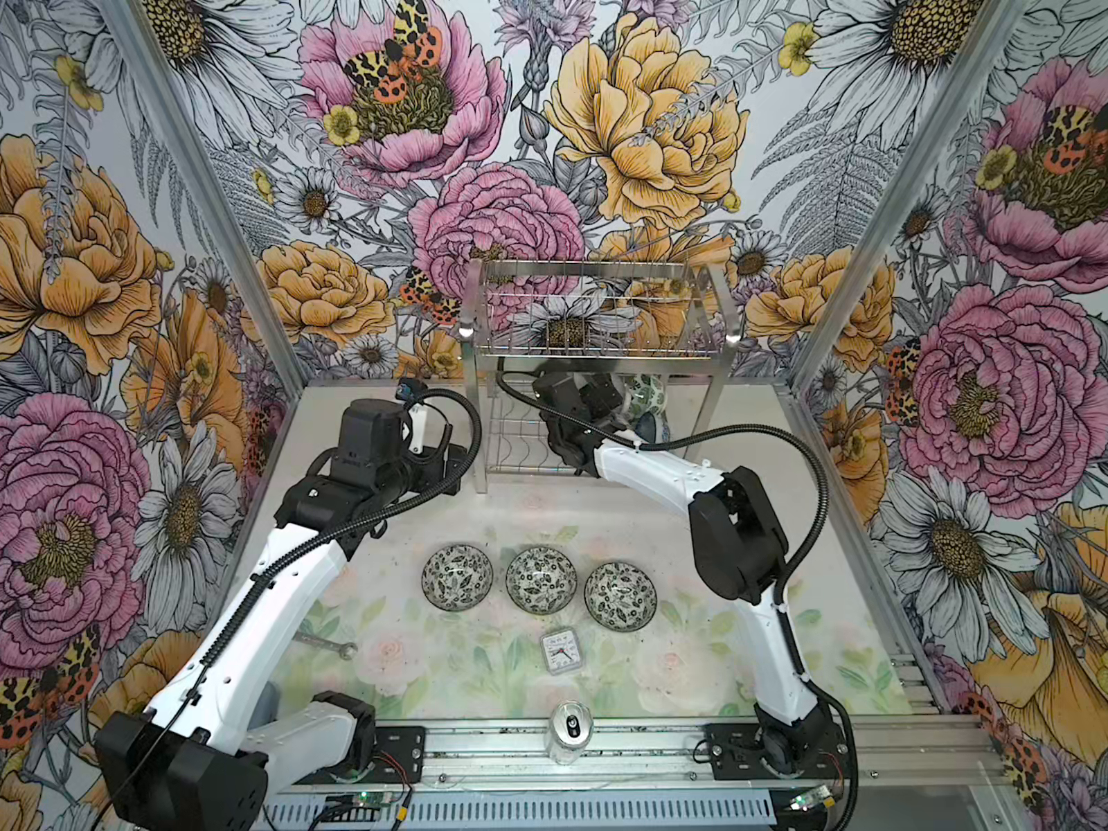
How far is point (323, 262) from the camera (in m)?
1.019
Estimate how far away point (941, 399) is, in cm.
86.1
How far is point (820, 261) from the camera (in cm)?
105.0
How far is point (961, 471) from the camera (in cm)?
82.3
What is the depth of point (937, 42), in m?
0.772
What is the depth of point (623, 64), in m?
0.787
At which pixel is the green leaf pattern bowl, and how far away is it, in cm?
(642, 391), 114.1 cm
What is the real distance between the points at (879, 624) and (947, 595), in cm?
11.4
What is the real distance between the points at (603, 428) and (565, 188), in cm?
45.8
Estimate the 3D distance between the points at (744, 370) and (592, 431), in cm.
69.4
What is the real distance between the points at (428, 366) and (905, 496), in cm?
99.3
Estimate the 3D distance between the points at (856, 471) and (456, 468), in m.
0.862
